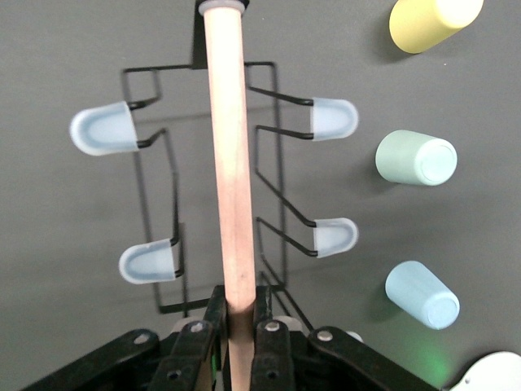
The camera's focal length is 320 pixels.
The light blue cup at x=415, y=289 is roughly 6.6 centimeters across.
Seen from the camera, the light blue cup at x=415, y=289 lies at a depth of 44.6 centimeters.
